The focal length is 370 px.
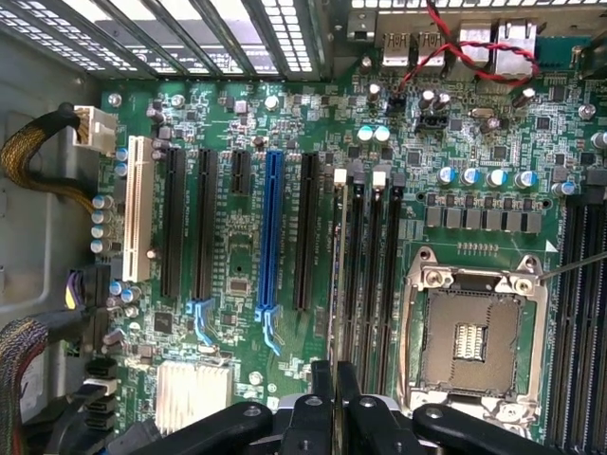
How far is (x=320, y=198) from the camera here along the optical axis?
0.715 ft

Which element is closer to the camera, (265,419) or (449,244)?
(265,419)

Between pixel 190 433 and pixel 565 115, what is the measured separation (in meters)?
0.231

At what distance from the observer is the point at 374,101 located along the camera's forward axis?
8.37 inches

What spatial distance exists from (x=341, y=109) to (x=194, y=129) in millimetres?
90

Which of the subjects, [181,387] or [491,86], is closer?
[491,86]

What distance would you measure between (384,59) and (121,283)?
202mm

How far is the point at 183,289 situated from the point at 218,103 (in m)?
0.116

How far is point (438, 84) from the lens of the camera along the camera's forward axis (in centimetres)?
20.7

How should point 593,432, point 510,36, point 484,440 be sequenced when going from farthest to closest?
1. point 593,432
2. point 510,36
3. point 484,440

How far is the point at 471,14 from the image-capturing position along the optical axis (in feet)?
0.563

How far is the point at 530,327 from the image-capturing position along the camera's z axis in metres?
0.204

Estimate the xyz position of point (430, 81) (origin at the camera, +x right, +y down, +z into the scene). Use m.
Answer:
(0.071, -0.084, 0.207)

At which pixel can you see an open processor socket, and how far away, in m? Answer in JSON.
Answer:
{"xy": [469, 337], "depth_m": 0.209}

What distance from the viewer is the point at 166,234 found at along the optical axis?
221 millimetres

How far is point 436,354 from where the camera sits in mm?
211

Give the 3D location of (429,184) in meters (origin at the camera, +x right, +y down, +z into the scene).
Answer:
(0.071, -0.027, 0.210)

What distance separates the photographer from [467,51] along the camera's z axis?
179mm

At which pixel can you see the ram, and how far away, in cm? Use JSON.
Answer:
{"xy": [338, 265], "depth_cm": 21.4}
